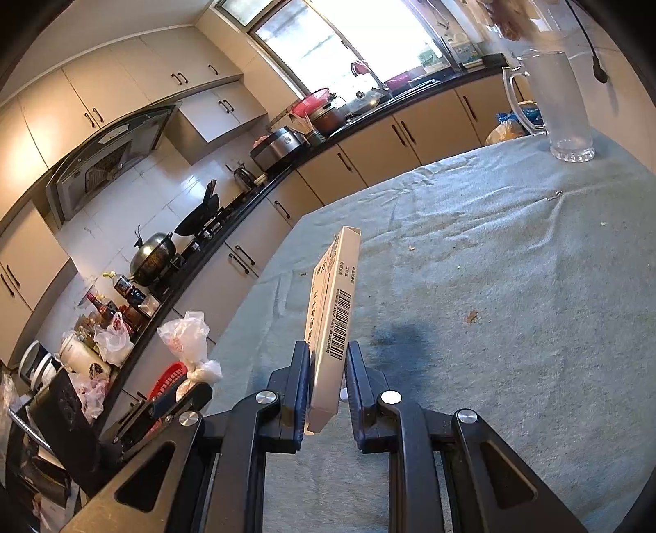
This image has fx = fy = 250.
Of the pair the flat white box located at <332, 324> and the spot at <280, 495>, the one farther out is the spot at <280, 495>.
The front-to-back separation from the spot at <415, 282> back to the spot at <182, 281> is 0.668 m.
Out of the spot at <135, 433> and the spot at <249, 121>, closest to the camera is the spot at <135, 433>.
